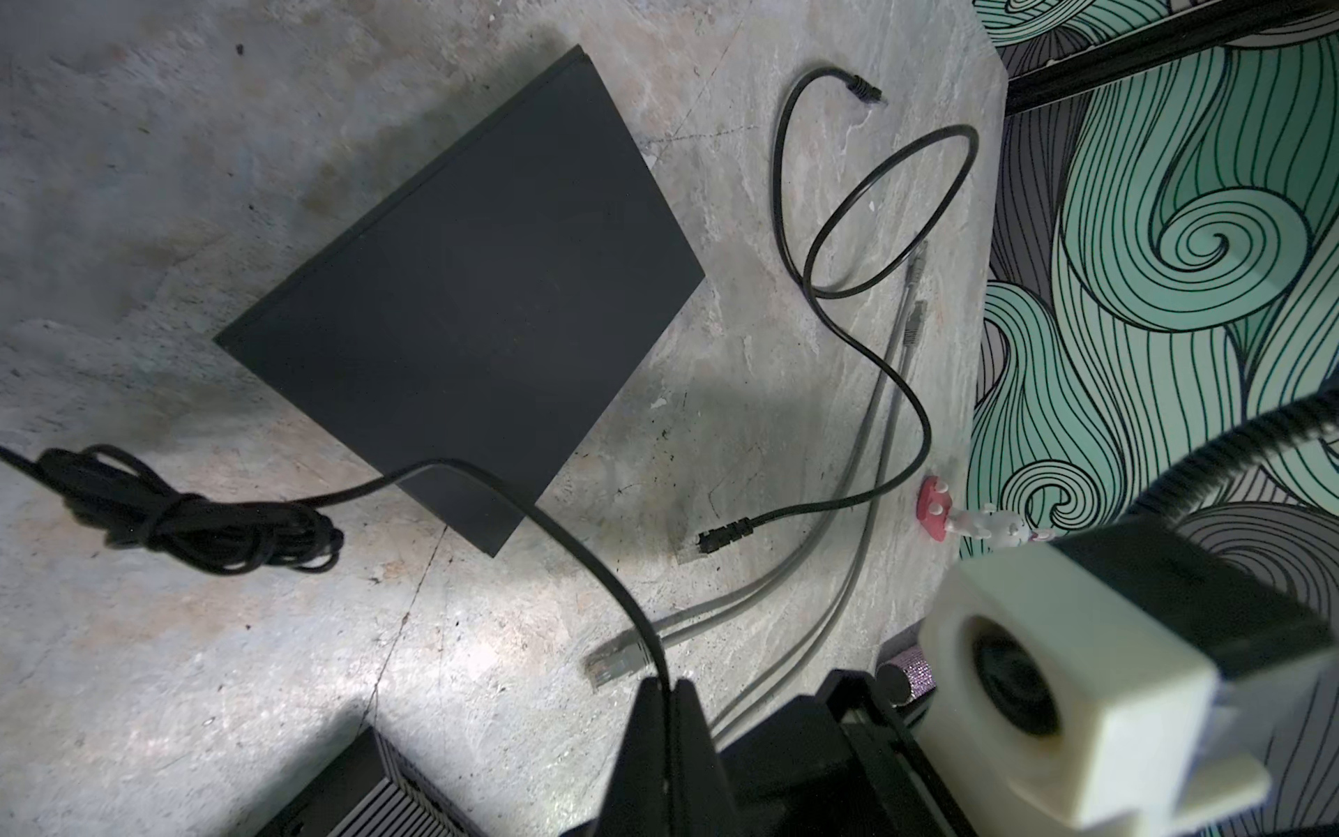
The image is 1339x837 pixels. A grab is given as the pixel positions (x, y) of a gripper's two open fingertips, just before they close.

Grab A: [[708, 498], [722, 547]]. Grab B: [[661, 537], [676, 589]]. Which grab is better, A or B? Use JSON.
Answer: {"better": "A", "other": "misses"}

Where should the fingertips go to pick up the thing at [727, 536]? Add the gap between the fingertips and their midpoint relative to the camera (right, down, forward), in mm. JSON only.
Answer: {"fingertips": [[709, 491], [721, 556]], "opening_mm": 42, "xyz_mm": [33, 53, 282]}

